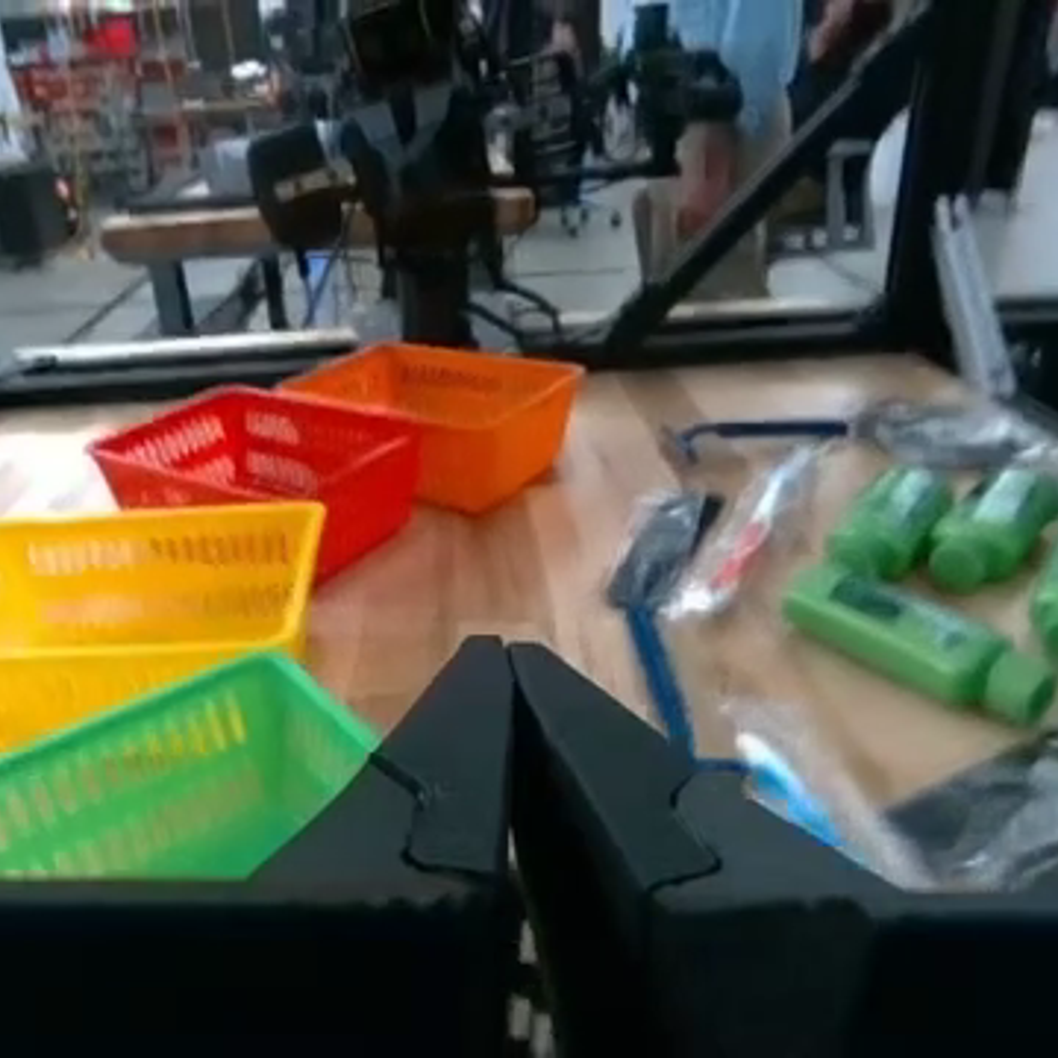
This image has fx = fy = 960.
Not the length, the width: how wide is the green mini bottle seen at <924, 645>? A rough figure will do.
Answer: 4cm
